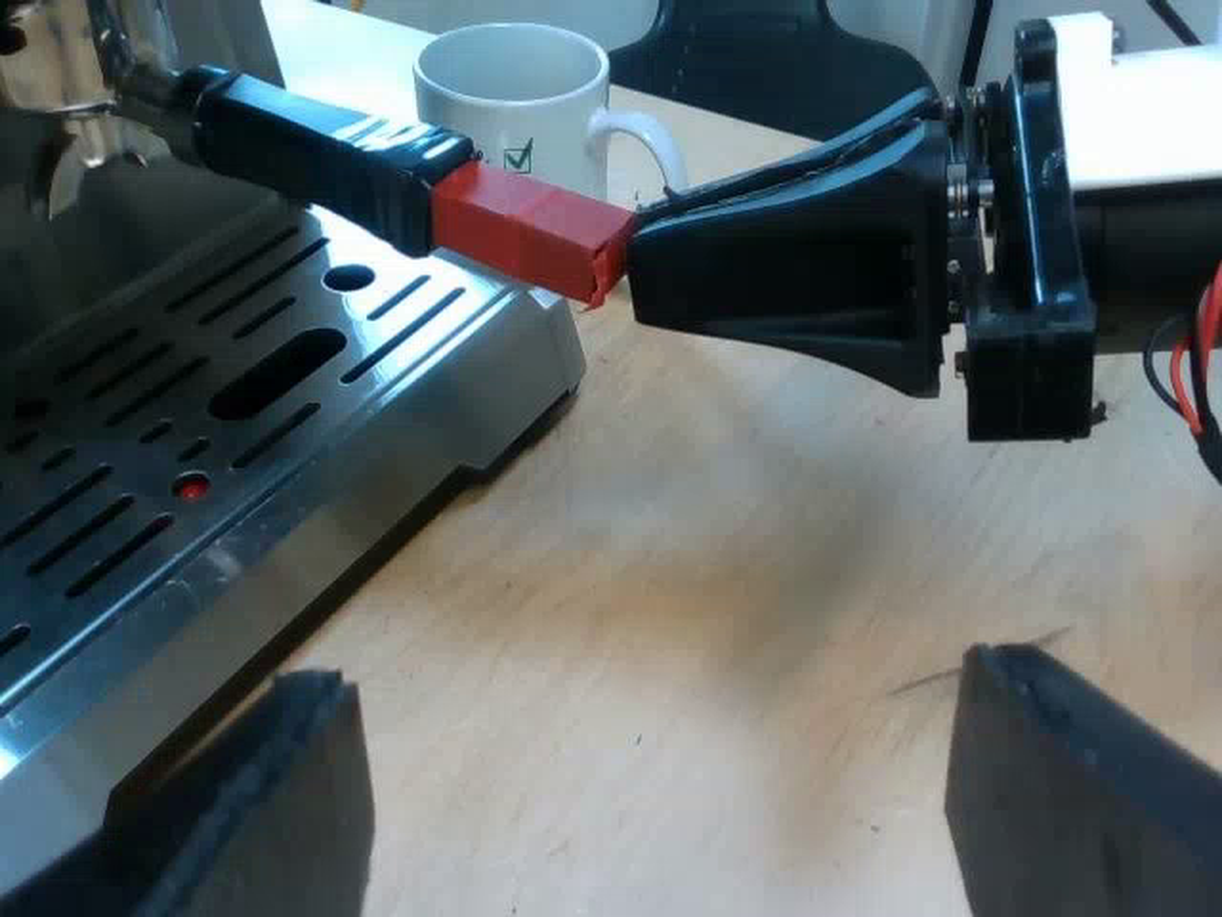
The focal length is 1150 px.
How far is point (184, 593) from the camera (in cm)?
31.6
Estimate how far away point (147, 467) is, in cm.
34.9
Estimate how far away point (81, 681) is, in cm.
29.3
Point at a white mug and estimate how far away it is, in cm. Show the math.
Location: (524, 86)
Edge pixels: (419, 60), (676, 146)
Span in pixels = √((676 - 419)² + (146 - 60)²) = 271 px
True span ≈ 11.6 cm
Depth = focal length × true span / span in pixels = 1150 × 11.6 / 271 = 49.2 cm
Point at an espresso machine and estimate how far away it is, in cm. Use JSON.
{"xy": [239, 383], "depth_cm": 38.2}
